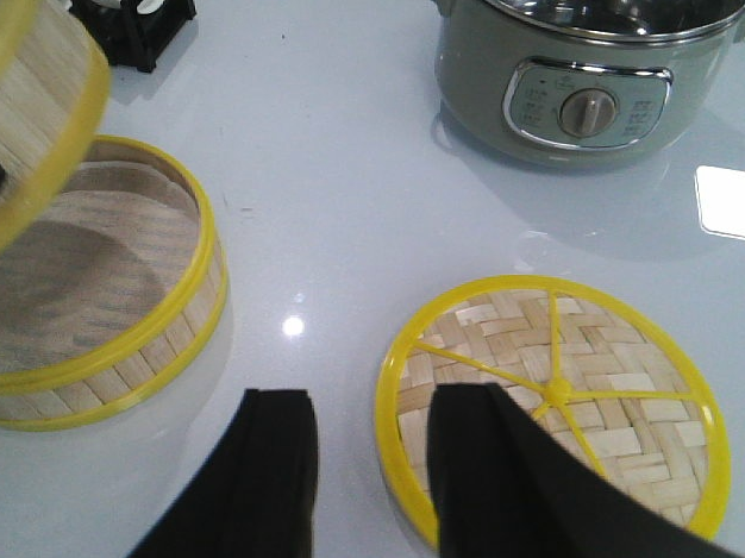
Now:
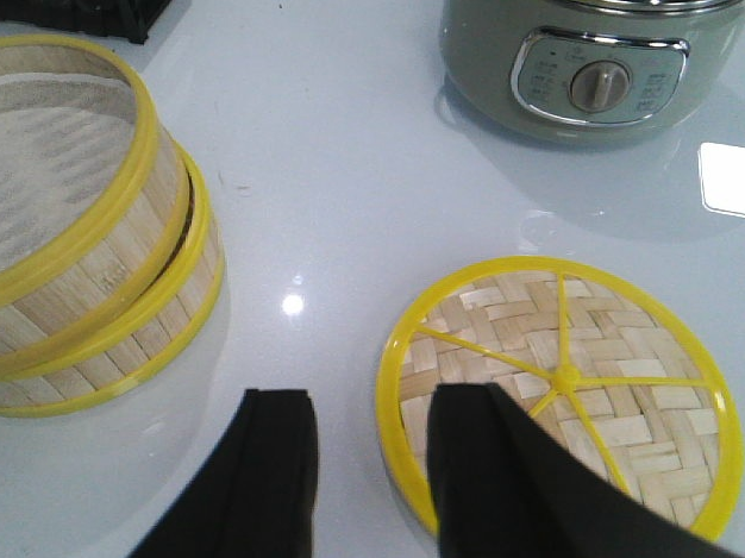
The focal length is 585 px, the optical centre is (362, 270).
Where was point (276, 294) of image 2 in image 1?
[278, 312]
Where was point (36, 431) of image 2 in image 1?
[45, 444]
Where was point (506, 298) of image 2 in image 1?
[500, 314]
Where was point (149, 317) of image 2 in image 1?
[156, 333]
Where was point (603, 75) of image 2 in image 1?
[591, 102]
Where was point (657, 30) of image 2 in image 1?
[641, 59]
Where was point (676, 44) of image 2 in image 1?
[660, 73]
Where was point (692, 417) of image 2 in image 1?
[680, 429]
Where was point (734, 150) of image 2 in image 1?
[721, 173]
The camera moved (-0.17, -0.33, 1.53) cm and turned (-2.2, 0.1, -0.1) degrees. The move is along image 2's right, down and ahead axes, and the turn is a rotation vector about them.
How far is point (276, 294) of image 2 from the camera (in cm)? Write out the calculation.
In image 1: (278, 312)
Lens distortion: small
With the camera's turn undone = (278, 312) rotated by (2.2, -0.1, 0.1) degrees = (277, 289)
Disparity in y = 289 − 294 = -5 px, too small to triangulate
Depth by eye ≈ 43.1 cm
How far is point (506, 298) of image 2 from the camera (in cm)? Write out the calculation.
In image 1: (500, 314)
Lens distortion: small
With the camera's turn undone = (500, 314) rotated by (2.2, -0.1, 0.1) degrees = (499, 292)
Disparity in x = 499 − 506 = -7 px, too small to triangulate
Depth by eye ≈ 40.0 cm
